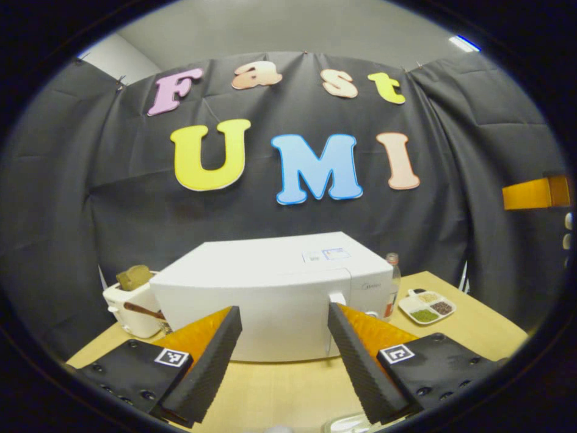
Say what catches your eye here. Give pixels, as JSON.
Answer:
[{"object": "desk", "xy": [282, 388]}]

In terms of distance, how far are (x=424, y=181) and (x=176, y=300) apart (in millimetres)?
1084

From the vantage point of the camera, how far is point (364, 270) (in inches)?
11.80

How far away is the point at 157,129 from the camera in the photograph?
0.679 metres

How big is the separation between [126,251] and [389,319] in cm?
105.9

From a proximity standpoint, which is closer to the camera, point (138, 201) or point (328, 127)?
point (138, 201)

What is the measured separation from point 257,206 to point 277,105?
0.530 metres

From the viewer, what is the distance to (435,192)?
789 mm

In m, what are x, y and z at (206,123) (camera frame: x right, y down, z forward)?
(-0.362, -0.476, 0.722)

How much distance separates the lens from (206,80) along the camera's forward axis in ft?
2.374

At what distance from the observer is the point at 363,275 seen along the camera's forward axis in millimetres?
288

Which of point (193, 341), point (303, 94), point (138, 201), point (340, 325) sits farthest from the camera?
point (303, 94)

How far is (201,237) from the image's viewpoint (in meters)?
0.707

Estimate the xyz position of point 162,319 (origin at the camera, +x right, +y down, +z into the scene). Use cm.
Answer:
(-32.7, 30.5, 36.1)

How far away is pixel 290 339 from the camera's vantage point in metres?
0.298

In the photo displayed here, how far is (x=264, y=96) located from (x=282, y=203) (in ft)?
1.905

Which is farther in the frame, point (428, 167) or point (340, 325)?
point (428, 167)

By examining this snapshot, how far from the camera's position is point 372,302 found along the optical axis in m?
0.298
